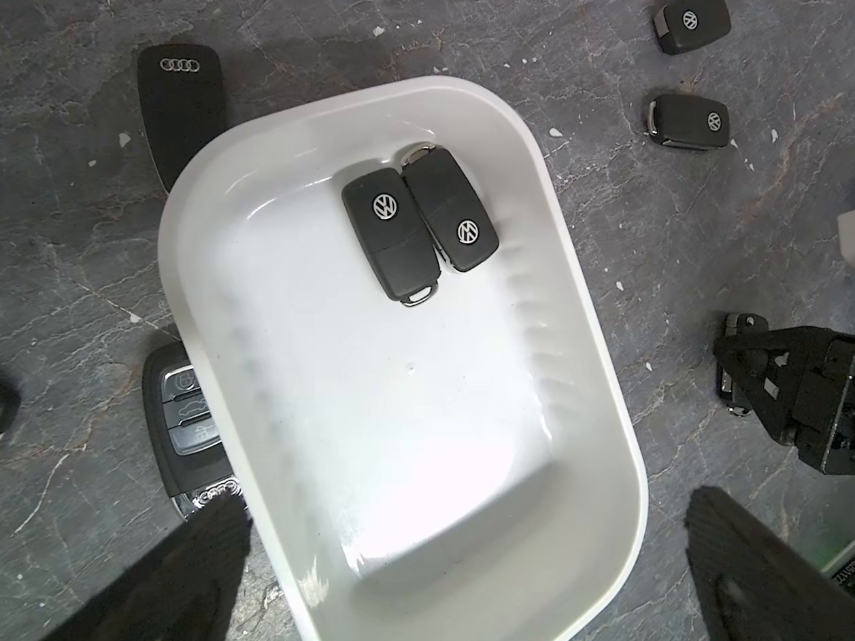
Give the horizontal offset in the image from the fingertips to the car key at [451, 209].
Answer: Left 0.8 cm
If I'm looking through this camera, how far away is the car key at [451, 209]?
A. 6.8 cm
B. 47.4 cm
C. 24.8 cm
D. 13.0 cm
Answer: C.
